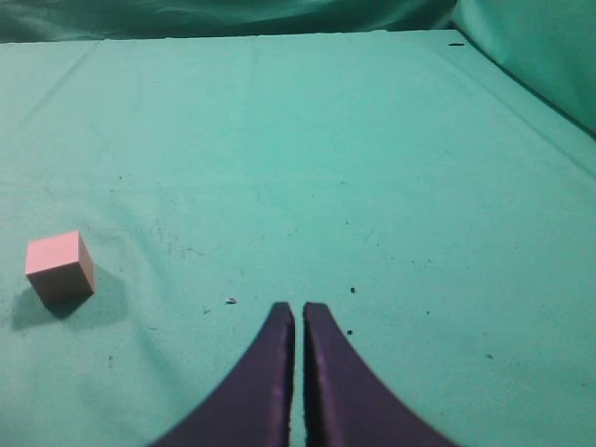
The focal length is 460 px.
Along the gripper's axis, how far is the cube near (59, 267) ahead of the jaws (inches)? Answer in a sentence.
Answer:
To be level with the cube near (59, 267), the gripper must still advance 4.9 inches.
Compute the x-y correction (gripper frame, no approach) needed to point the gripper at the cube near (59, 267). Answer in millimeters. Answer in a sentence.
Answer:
The alignment correction needed for the cube near (59, 267) in gripper coordinates is 130 millimeters to the left and 64 millimeters down.
